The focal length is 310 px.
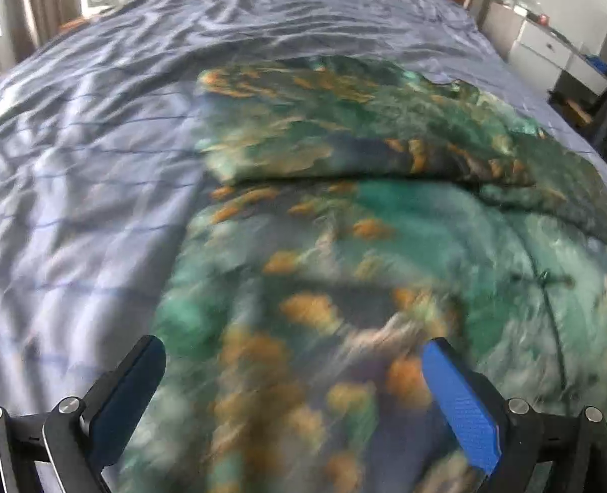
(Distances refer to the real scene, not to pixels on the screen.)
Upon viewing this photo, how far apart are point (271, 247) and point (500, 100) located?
48.2 centimetres

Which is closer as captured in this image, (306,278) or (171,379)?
(171,379)

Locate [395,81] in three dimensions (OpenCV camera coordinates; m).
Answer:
(0.121, -0.216, 0.358)

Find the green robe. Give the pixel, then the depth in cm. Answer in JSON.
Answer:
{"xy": [396, 240], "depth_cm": 19.0}

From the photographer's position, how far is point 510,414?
0.200 ft

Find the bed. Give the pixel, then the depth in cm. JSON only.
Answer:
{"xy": [58, 160], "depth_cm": 22.0}

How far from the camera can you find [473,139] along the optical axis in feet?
0.88

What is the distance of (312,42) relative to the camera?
0.46 metres

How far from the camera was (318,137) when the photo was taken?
0.22m

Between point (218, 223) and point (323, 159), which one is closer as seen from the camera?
point (218, 223)

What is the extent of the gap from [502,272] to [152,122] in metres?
0.33

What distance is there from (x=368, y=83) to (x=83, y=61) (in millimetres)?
484

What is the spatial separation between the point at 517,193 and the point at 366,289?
20.7 cm

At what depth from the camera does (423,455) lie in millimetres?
117

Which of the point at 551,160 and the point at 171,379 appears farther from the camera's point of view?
the point at 551,160

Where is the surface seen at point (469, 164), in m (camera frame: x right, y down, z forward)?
(0.145, -0.072, 0.239)

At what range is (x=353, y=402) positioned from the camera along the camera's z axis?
131 mm

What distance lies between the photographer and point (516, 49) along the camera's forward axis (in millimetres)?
1121

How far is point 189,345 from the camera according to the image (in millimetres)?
133
